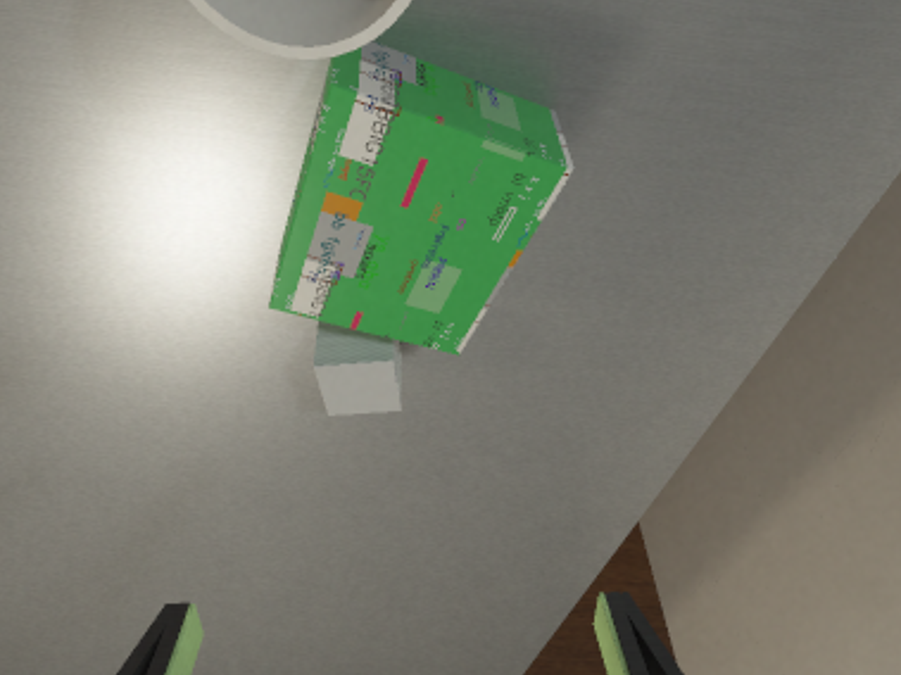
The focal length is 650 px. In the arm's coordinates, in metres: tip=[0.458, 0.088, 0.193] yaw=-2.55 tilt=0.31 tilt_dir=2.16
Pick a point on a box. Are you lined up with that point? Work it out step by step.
Box: at (414, 198)
Where the gripper would land: (398, 29)
Gap right in the picture ~ 0.005 m
Gap up in the picture ~ -0.045 m
Picture right, in the arm's axes = (cos(yaw), sin(yaw)) = (cos(-2.55), sin(-2.55)) = (-0.830, -0.558)
Picture up, in the arm's axes = (-sin(yaw), cos(yaw)) = (0.558, -0.830)
Move = gap right * picture right + gap up * picture up = 0.005 * (-0.830, -0.558) + (-0.045) * (0.558, -0.830) = (-0.029, 0.035) m
New position = tip + move = (0.458, 0.088) + (-0.029, 0.035) = (0.429, 0.123) m
Distance to move = sqrt((-0.029)**2 + 0.035**2) = 0.045 m
Lined up (within 0.02 m)? 0.045 >= 0.02, so no
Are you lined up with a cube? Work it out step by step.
Cube: at (357, 371)
Where the gripper would land: (398, 29)
Gap right in the picture ~ -0.028 m
Gap up in the picture ~ -0.153 m
Picture right, in the arm's axes = (cos(yaw), sin(yaw)) = (cos(-2.55), sin(-2.55)) = (-0.830, -0.558)
Picture up, in the arm's axes = (-sin(yaw), cos(yaw)) = (0.558, -0.830)
Move = gap right * picture right + gap up * picture up = -0.028 * (-0.830, -0.558) + (-0.153) * (0.558, -0.830) = (-0.062, 0.143) m
New position = tip + move = (0.458, 0.088) + (-0.062, 0.143) = (0.396, 0.231) m
Distance to move = sqrt((-0.062)**2 + 0.143**2) = 0.156 m
Lined up (within 0.02 m)? 0.156 >= 0.02, so no
